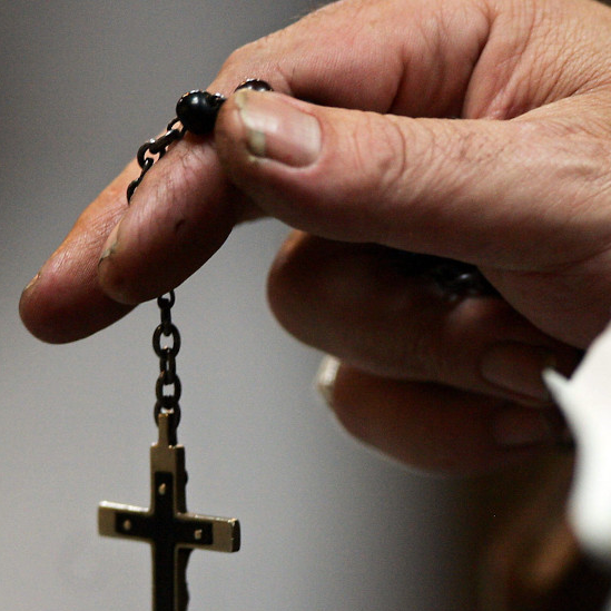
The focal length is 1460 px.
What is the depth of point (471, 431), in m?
0.350
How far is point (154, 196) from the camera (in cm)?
24.4
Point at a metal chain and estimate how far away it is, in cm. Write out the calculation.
Pixel: (164, 301)
Endpoints: (168, 122), (170, 439)
Size in pixels = sqrt((170 - 168)**2 + (439 - 122)**2) = 317 px
Physical size ~ 5.8 cm
Depth = focal length * physical size / size in pixels = 1460 * 5.8 / 317 = 26.7 cm
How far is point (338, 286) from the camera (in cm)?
32.2
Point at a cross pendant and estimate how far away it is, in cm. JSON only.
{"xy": [169, 565], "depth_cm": 27.5}
